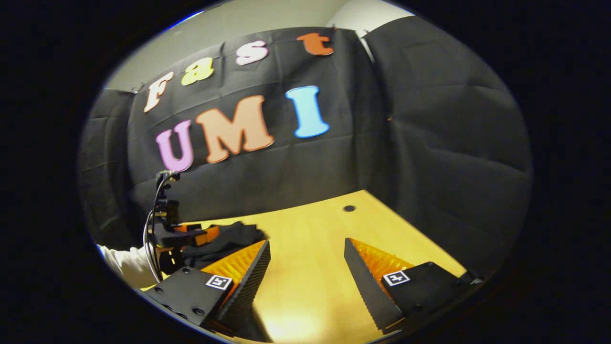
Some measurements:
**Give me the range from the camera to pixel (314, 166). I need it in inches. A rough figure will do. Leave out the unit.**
32

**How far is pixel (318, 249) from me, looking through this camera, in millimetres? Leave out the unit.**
461

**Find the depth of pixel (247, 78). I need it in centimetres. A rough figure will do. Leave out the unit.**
65

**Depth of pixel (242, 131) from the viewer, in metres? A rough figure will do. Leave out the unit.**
0.71

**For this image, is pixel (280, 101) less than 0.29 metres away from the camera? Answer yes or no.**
No.

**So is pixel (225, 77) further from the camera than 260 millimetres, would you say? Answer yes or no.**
Yes.

